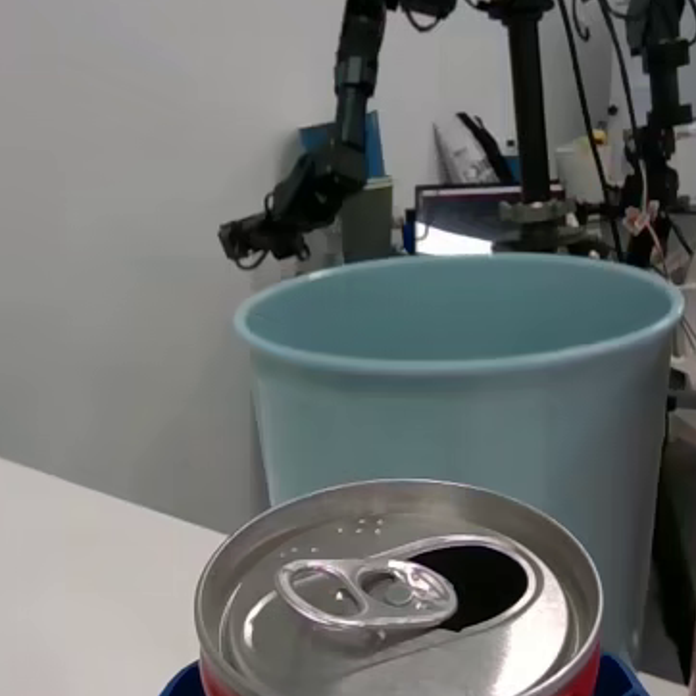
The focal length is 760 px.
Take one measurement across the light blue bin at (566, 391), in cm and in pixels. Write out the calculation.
Actual size: about 13.7 cm
Edge pixels: (258, 413), (658, 462)
Size in the image = sqrt((658 - 258)^2 + (462 - 413)^2) = 403 px
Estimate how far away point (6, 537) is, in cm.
57.5
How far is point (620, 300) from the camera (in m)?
0.312
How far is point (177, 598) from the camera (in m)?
0.491
